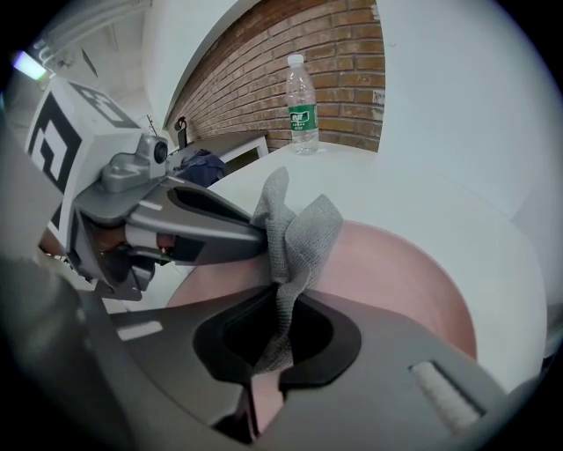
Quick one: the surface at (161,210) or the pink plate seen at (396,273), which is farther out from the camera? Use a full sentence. Of the pink plate seen at (396,273) and the surface at (161,210), the one sitting further away is the pink plate seen at (396,273).
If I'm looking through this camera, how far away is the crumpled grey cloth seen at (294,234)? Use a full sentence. The crumpled grey cloth seen at (294,234) sits 4.5 inches from the camera.
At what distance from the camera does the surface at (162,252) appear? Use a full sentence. The surface at (162,252) lies at roughly 2.7 inches from the camera.
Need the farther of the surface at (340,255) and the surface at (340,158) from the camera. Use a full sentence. Of the two, the surface at (340,255) and the surface at (340,158), the farther is the surface at (340,158).
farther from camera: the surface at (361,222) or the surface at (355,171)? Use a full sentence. Of the surface at (361,222) and the surface at (355,171), the more distant from the viewpoint is the surface at (355,171).
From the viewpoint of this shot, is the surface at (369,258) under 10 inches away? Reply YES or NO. YES.
